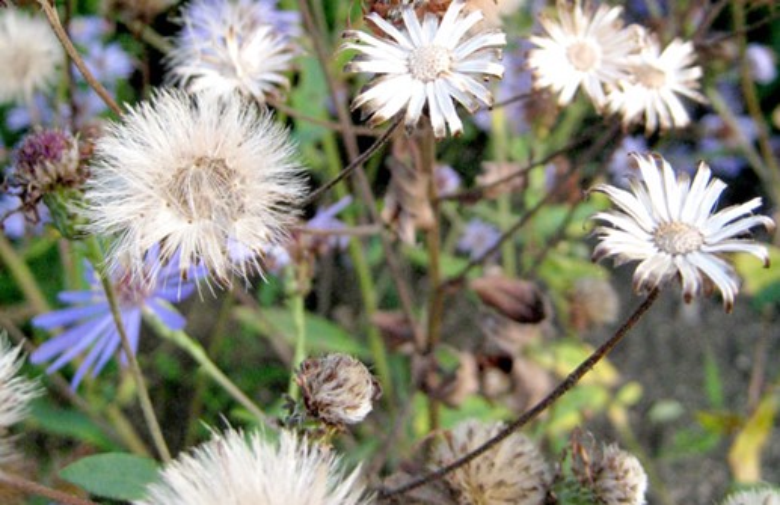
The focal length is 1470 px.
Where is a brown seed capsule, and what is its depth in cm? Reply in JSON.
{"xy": [337, 389], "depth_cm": 16.4}
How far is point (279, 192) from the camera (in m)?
0.172
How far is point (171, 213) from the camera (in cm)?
17.2
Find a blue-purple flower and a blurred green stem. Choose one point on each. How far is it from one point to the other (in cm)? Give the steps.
Blue-purple flower: pixel (100, 318), depth ~ 23.1 cm
Blurred green stem: pixel (433, 257), depth ~ 22.3 cm
Offset across the image ~ 5.3 cm
Depth offset = 23.1 - 22.3 = 0.8 cm
Total distance = sqrt(offset across the image**2 + depth offset**2) = sqrt(5.3**2 + 0.8**2) = 5.4 cm
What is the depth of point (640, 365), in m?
0.319
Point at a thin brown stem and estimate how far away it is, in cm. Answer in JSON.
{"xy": [539, 406], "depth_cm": 16.0}
